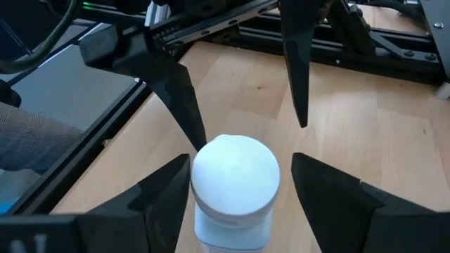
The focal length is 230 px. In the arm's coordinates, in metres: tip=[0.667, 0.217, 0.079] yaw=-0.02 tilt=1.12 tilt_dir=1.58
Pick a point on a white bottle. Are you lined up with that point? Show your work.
White bottle: pixel (235, 178)
Going straight down, the gripper lands at: (245, 164)
Offset right in the picture: about -0.006 m
Offset up in the picture: about -0.010 m
Picture right, in the arm's axes = (cos(yaw), sin(yaw)) = (cos(-0.02), sin(-0.02)) = (1.000, -0.020)
Picture up, in the arm's axes = (-sin(yaw), cos(yaw)) = (0.020, 1.000)
Move = offset right * picture right + offset up * picture up = -0.006 * (1.000, -0.020) + (-0.010) * (0.020, 1.000) = (-0.006, -0.010) m
Target = tip + move = (0.667, 0.217) + (-0.006, -0.010) = (0.661, 0.207) m
Distance to move = sqrt((-0.006)^2 + (-0.010)^2) = 0.012 m
Lined up (within 0.02 m)? 0.012 < 0.02, so yes
